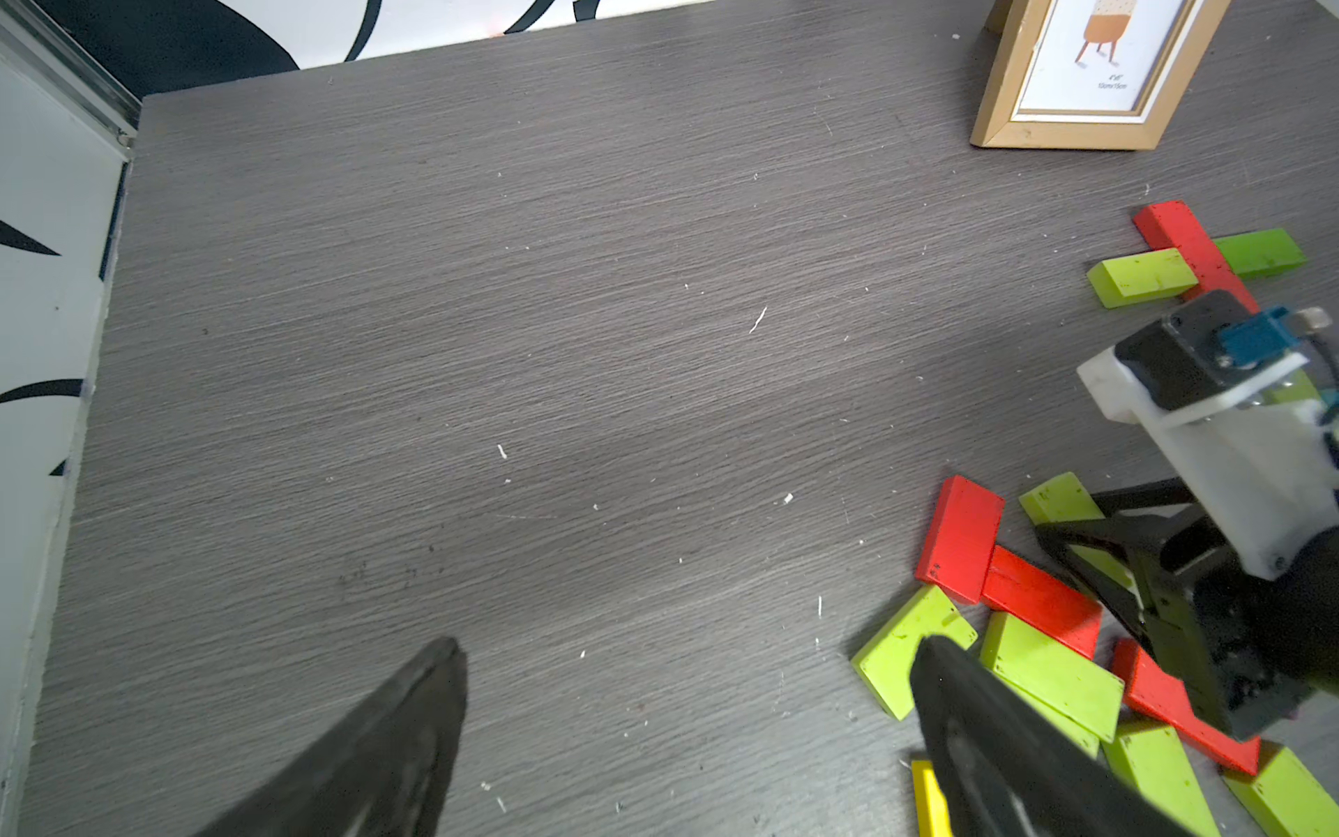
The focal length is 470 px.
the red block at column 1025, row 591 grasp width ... 28 mm.
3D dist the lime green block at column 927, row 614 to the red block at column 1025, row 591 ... 57 mm.
